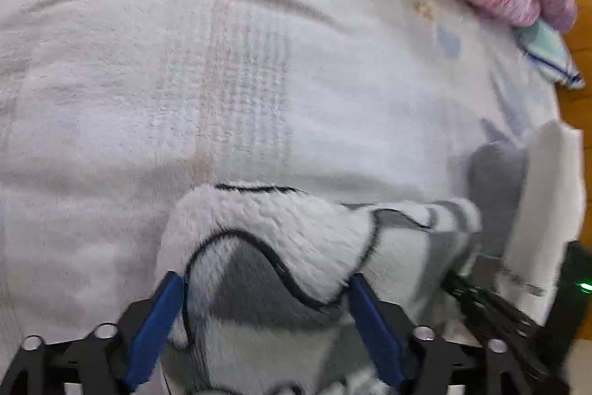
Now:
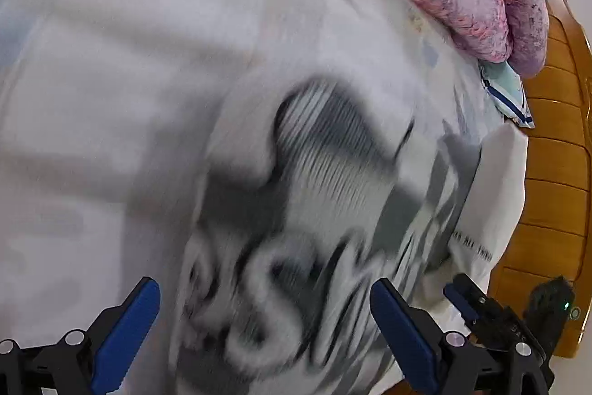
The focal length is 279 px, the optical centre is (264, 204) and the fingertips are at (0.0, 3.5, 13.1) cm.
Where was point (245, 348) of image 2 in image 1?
out of view
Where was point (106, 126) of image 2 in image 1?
[80, 269]
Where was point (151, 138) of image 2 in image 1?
[119, 274]
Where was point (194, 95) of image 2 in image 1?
[146, 225]
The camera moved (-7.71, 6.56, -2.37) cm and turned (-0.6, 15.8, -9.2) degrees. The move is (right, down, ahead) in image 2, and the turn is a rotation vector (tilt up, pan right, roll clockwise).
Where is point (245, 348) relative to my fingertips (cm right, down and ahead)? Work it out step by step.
Match in image 1: out of view, so can't triangulate
Depth ≈ 12.7 cm
Right of the camera ≈ -1.0 cm
Down from the camera ≈ 7.3 cm
Offset = (right, down, depth) − fingertips = (-1.0, 7.3, 12.7) − (0.0, 3.5, 13.1) = (-1.0, 3.8, -0.4) cm
Would closing now pinch that exact spot? no
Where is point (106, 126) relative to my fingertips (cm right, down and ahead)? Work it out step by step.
Match in image 1: (80, 269)
Lens distortion: too large to triangulate
Depth ≈ 14.0 cm
Right of the camera ≈ -9.3 cm
Down from the camera ≈ -4.6 cm
Offset = (right, down, depth) − fingertips = (-9.3, -4.6, 14.0) − (0.0, 3.5, 13.1) = (-9.3, -8.1, 0.9) cm
Would closing now pinch that exact spot? no
